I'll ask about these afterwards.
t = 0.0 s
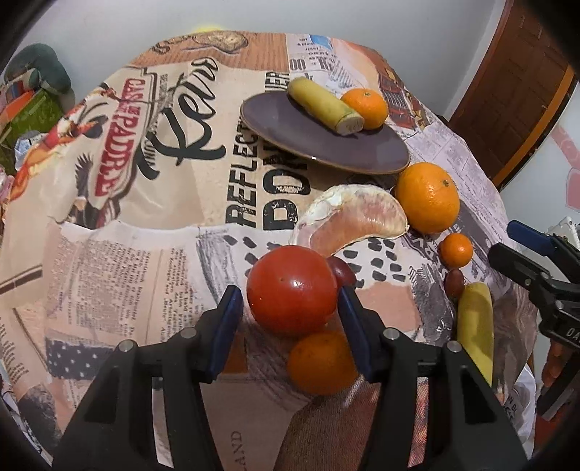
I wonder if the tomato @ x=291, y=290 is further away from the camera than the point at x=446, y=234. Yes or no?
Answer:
no
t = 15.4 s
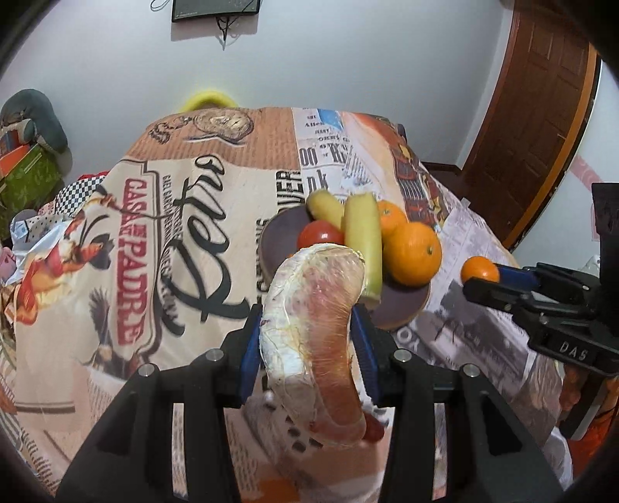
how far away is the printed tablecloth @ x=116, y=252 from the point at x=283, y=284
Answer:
22.0 cm
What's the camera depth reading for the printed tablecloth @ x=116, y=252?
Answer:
19.8 cm
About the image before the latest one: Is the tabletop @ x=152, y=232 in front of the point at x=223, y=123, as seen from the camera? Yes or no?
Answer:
yes
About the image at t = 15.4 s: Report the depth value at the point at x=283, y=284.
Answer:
10.8 cm
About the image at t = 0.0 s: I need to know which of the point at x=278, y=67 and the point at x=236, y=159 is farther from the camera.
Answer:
the point at x=278, y=67
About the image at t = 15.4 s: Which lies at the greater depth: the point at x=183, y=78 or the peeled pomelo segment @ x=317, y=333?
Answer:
the point at x=183, y=78
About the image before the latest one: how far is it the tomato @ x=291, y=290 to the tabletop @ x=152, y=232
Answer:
11.7 cm
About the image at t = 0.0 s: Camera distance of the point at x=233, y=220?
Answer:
15.6 cm
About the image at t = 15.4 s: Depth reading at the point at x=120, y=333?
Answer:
15.9 cm
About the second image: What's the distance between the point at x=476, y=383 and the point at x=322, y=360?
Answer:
6.4 cm
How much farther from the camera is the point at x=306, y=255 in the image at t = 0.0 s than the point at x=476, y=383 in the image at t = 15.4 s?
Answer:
5.8 cm
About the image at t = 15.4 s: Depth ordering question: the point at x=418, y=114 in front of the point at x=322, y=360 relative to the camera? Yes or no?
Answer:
no
